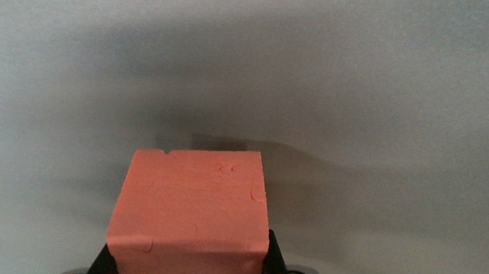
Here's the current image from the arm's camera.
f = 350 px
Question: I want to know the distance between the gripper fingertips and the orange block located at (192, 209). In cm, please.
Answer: Estimated at 3.7 centimeters.

